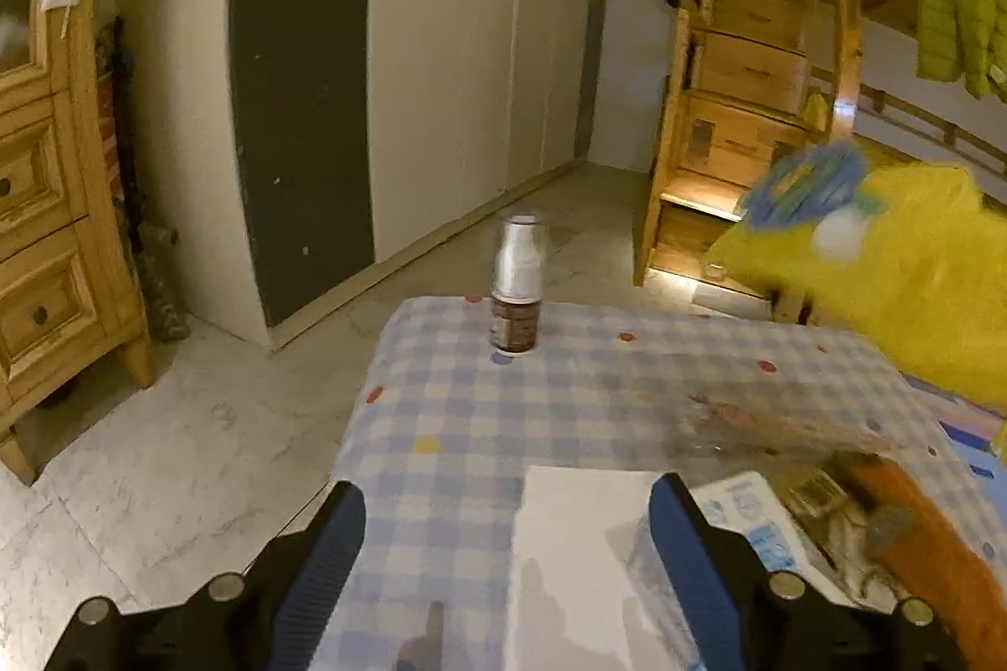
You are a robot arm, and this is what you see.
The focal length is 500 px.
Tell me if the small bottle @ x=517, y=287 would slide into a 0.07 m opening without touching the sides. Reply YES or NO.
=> YES
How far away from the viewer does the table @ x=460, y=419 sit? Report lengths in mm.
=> 285 mm
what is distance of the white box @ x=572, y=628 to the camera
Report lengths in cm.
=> 18.2 cm
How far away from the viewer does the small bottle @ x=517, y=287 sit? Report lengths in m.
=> 0.311 m
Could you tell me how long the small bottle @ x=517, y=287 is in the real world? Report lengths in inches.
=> 3.7 in
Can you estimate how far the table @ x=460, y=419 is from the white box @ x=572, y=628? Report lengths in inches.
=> 5.5 in
